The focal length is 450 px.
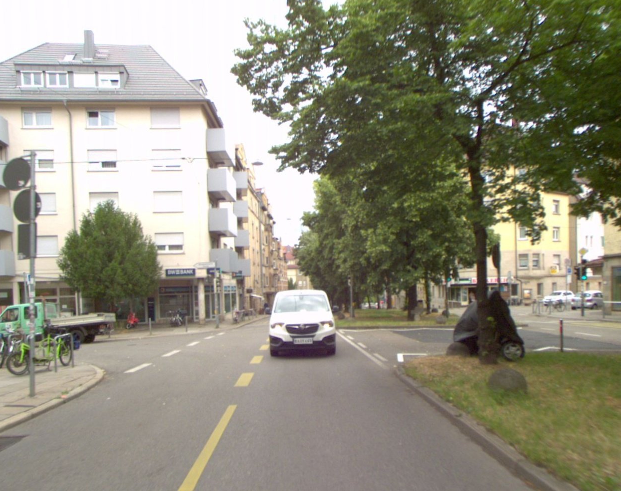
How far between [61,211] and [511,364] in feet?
99.0

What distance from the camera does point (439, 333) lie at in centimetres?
1809

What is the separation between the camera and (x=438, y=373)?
8288mm

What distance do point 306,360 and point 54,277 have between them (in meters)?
25.0

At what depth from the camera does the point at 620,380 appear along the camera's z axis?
23.5 feet

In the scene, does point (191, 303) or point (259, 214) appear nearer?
point (191, 303)

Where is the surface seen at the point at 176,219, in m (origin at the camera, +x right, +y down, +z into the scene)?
(-9.35, -1.68, 31.19)

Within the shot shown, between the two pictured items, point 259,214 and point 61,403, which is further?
point 259,214

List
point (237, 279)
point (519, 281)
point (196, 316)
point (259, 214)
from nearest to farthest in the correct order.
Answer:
point (196, 316)
point (237, 279)
point (519, 281)
point (259, 214)

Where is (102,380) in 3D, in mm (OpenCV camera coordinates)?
(-4767, 3043, 9768)

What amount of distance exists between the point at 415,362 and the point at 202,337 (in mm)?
14401

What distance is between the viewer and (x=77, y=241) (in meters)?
25.9

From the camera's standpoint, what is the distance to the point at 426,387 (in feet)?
24.2

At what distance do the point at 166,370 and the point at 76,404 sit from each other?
3740mm

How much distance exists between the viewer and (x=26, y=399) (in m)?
7.13

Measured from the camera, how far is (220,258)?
3265cm

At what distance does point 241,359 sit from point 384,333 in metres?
8.55

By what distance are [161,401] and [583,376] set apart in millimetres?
7125

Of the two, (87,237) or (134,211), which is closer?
(87,237)

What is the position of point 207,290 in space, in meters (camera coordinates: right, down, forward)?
(-8.37, 3.62, 35.73)

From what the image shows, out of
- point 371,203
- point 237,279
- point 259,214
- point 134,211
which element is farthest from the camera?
point 259,214

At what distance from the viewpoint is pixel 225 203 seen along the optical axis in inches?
1564

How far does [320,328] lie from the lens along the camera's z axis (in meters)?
12.6
